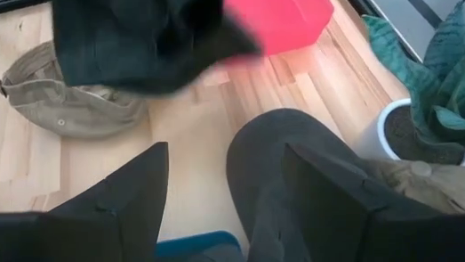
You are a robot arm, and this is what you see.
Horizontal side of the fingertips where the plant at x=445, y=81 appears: right
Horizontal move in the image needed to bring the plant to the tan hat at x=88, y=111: left.
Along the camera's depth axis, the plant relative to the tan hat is closer.
